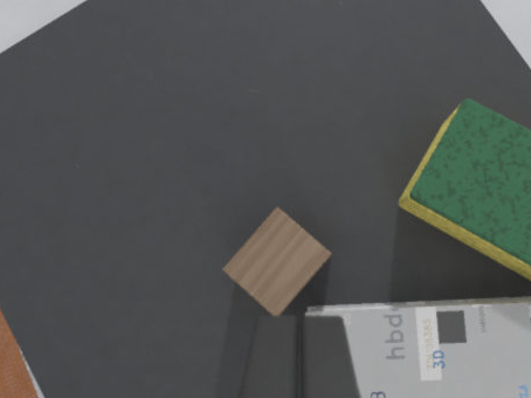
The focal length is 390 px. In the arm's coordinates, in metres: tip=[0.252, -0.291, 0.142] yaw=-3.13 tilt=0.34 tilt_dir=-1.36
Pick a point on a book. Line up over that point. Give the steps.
Book: at (512, 395)
Where the gripper would land: (314, 302)
Gap right in the image ~ 0.099 m
Gap up in the image ~ -0.040 m
Image right, in the arm's axes = (cos(yaw), sin(yaw)) = (cos(-3.13), sin(-3.13)) = (-1.000, -0.012)
Image up, in the arm's axes = (-sin(yaw), cos(yaw)) = (0.012, -1.000)
Move = gap right * image right + gap up * image up = 0.099 * (-1.000, -0.012) + (-0.040) * (0.012, -1.000) = (-0.099, 0.039) m
New position = tip + move = (0.252, -0.291) + (-0.099, 0.039) = (0.153, -0.252) m
Length of the move = sqrt((-0.099)**2 + 0.039**2) = 0.106 m
Lined up before moving (within 0.02 m)? 0.106 >= 0.02, so no
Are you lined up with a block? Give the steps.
Block: at (276, 261)
Where the gripper would land: (314, 302)
Gap right in the image ~ -0.018 m
Gap up in the image ~ 0.024 m
Image right, in the arm's axes = (cos(yaw), sin(yaw)) = (cos(-3.13), sin(-3.13)) = (-1.000, -0.012)
Image up, in the arm's axes = (-sin(yaw), cos(yaw)) = (0.012, -1.000)
Move = gap right * image right + gap up * image up = -0.018 * (-1.000, -0.012) + 0.024 * (0.012, -1.000) = (0.018, -0.024) m
New position = tip + move = (0.252, -0.291) + (0.018, -0.024) = (0.270, -0.315) m
Length of the move = sqrt(0.018**2 + (-0.024)**2) = 0.030 m
Lined up (within 0.02 m)? 0.030 >= 0.02, so no
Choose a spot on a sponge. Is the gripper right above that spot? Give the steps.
Sponge: at (515, 196)
Where the gripper would land: (314, 302)
Gap right in the image ~ 0.098 m
Gap up in the image ~ 0.057 m
Image right, in the arm's axes = (cos(yaw), sin(yaw)) = (cos(-3.13), sin(-3.13)) = (-1.000, -0.012)
Image up, in the arm's axes = (-sin(yaw), cos(yaw)) = (0.012, -1.000)
Move = gap right * image right + gap up * image up = 0.098 * (-1.000, -0.012) + 0.057 * (0.012, -1.000) = (-0.097, -0.058) m
New position = tip + move = (0.252, -0.291) + (-0.097, -0.058) = (0.155, -0.349) m
Length of the move = sqrt((-0.097)**2 + (-0.058)**2) = 0.113 m
Lined up (within 0.02 m)? 0.113 >= 0.02, so no
